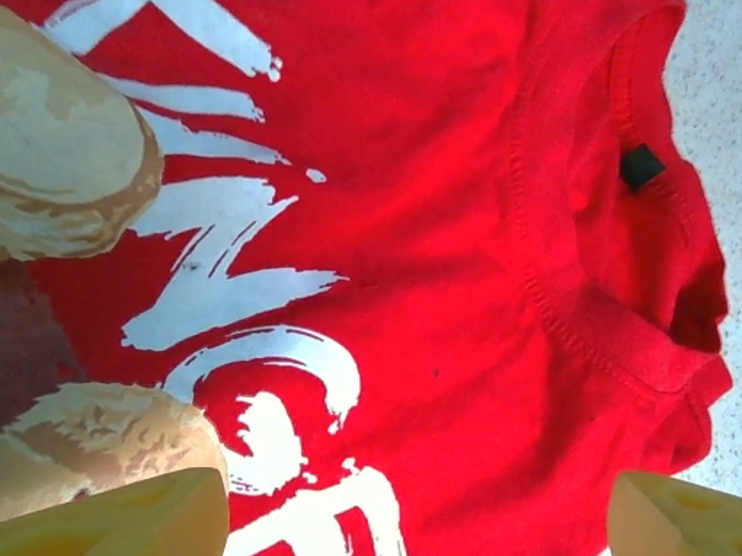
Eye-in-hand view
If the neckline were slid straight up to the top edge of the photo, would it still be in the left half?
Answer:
No.
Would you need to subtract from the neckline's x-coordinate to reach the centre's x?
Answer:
Yes.
